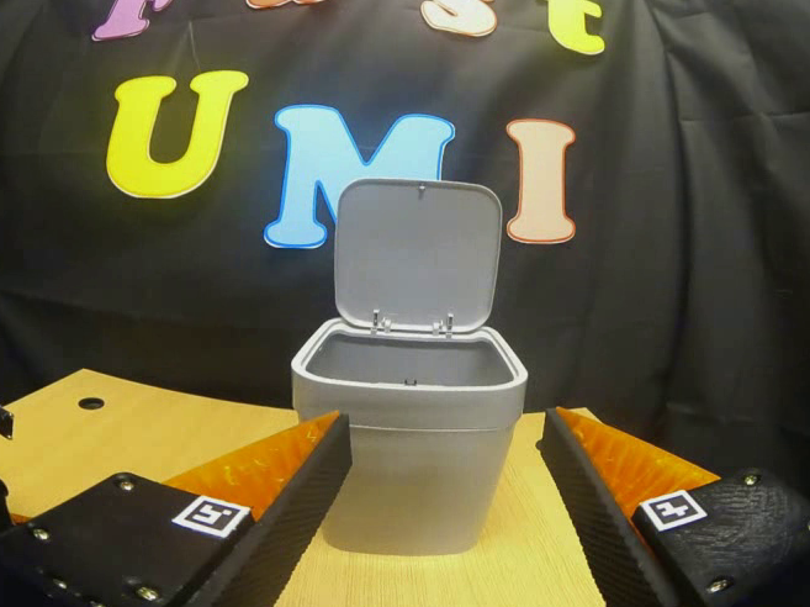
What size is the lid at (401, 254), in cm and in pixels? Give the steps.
Actual size ≈ 19.7 cm
Opposite edges: (335, 250), (497, 261)
Size in pixels = sqrt((497 - 335)^2 + (261 - 250)^2) = 162 px
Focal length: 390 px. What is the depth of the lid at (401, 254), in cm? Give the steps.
Distance from the camera = focal length * actual size / size in pixels = 390 * 19.7 / 162 = 47.4 cm
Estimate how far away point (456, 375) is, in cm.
48.4
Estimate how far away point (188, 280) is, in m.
0.623
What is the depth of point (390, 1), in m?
0.725
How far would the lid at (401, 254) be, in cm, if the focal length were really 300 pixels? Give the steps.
Distance from the camera = focal length * actual size / size in pixels = 300 * 19.7 / 162 = 36.5 cm
